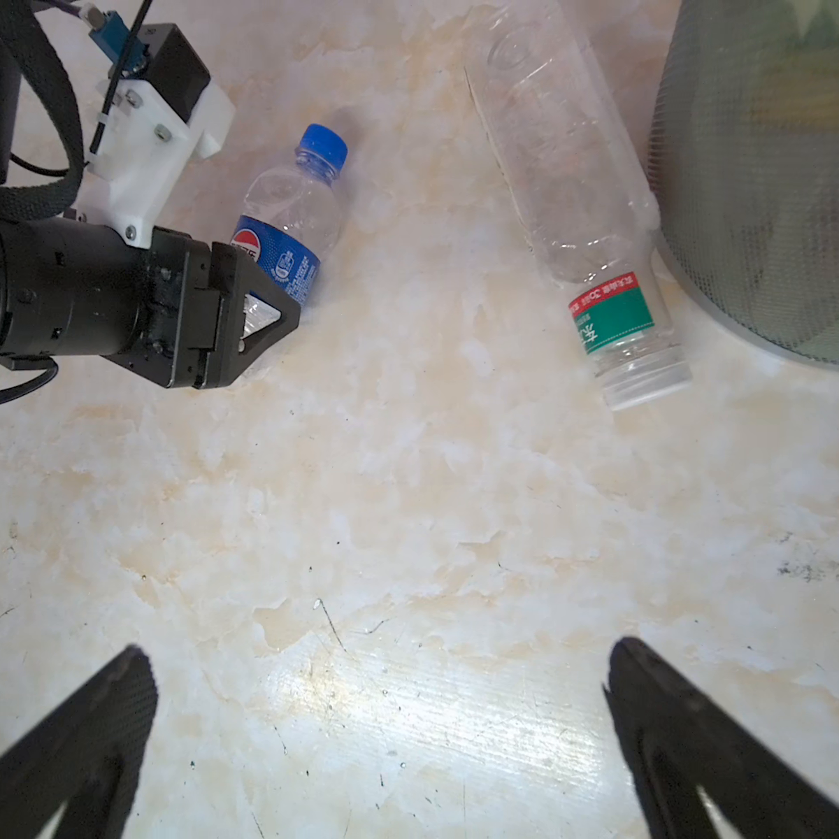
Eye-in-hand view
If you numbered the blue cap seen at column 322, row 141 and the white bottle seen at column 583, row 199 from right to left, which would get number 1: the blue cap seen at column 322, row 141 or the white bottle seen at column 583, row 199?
The white bottle
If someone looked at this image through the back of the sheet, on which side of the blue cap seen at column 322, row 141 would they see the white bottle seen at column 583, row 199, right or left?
Left
